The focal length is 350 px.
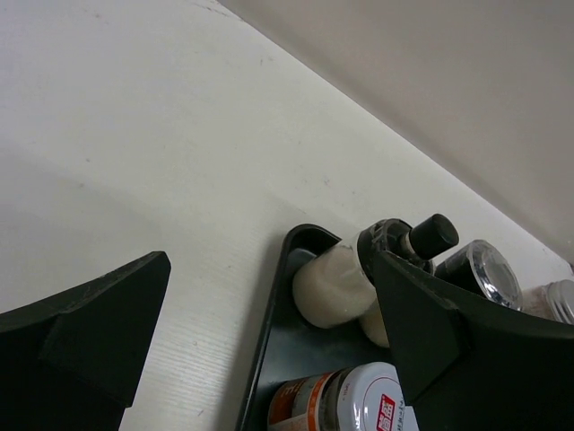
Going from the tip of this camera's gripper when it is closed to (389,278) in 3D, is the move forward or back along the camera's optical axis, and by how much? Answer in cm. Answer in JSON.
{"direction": "back", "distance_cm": 2.1}

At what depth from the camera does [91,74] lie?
31.3 cm

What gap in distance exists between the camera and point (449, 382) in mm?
83

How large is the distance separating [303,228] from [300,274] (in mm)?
45

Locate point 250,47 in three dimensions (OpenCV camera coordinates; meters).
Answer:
(-0.041, -0.236, 0.473)

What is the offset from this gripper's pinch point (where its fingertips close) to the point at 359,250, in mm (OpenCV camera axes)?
(62, 6, 107)

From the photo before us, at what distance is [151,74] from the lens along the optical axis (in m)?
0.352

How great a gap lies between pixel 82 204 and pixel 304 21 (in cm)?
42.8

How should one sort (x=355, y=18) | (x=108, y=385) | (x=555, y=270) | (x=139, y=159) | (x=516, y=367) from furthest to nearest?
1. (x=555, y=270)
2. (x=355, y=18)
3. (x=139, y=159)
4. (x=108, y=385)
5. (x=516, y=367)

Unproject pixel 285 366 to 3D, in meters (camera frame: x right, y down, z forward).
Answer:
(0.004, 0.118, 0.282)

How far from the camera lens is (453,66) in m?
0.524

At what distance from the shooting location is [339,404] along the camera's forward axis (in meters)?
0.196

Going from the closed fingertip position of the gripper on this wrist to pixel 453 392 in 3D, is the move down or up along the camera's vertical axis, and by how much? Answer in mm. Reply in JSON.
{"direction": "down", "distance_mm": 24}

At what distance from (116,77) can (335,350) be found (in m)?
0.325

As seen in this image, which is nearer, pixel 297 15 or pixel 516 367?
pixel 516 367

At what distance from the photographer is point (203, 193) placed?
319 millimetres

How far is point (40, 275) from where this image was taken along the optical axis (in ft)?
0.724

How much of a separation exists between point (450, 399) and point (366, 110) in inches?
21.51

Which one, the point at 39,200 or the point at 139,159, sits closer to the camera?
the point at 39,200

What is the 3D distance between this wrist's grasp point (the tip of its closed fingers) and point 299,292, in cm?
16.6

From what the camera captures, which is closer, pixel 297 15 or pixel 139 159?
pixel 139 159

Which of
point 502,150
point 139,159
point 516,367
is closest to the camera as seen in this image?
point 516,367

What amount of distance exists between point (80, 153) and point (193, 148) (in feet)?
0.324

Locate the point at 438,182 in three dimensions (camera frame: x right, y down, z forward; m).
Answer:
(0.269, -0.064, 0.593)

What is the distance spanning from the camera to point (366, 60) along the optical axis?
545 millimetres

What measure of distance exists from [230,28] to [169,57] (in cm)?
13.2

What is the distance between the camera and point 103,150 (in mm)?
285
